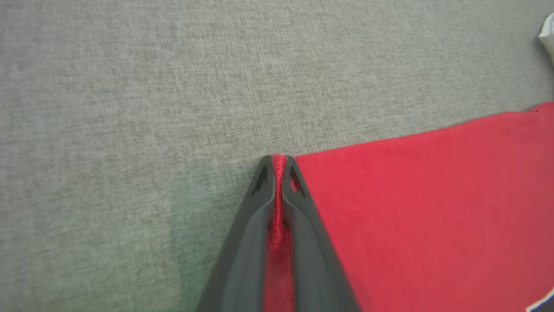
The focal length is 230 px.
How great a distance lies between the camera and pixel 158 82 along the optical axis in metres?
0.089

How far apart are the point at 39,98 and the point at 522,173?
0.249 meters

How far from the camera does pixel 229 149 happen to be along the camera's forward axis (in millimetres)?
92

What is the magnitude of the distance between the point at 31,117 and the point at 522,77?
0.294m

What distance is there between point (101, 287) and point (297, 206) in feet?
0.232

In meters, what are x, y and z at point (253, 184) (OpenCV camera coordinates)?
(-0.009, 0.010, 0.083)

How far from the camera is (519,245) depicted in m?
0.125

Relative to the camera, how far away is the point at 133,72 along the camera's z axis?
87 mm

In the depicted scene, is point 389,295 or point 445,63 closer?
point 389,295

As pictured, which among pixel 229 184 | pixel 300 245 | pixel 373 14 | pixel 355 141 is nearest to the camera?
pixel 300 245

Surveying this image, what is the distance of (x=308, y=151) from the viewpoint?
10.2 cm

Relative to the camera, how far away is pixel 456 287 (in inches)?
4.18

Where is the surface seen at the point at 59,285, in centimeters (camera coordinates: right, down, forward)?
(-7.1, 4.2, 6.9)

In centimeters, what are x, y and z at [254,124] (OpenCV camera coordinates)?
(-1.0, -1.4, 9.7)

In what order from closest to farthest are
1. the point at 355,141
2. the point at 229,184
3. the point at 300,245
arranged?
the point at 300,245
the point at 229,184
the point at 355,141

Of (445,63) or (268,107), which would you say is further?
(445,63)

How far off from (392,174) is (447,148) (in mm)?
42

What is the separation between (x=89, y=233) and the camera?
0.241 feet

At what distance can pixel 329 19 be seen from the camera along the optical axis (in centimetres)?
12.2

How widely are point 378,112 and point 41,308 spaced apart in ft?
0.508

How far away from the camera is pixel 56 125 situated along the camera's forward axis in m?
0.076

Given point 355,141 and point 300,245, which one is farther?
point 355,141

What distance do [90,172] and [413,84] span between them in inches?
6.28
